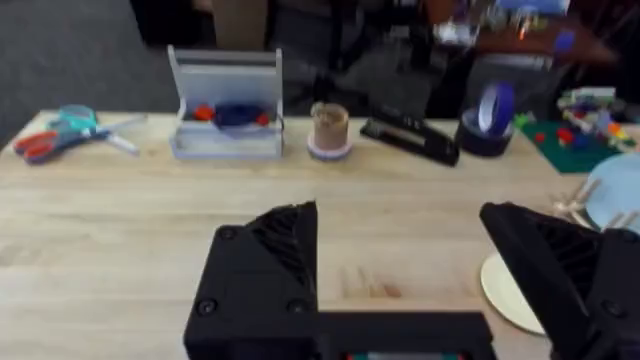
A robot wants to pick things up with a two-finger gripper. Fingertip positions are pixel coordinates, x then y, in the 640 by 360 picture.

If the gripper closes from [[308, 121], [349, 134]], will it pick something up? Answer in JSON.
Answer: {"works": true}

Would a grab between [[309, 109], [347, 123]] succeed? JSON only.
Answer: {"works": false, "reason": "slips"}

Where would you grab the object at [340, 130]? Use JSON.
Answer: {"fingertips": [[305, 128], [353, 132]]}

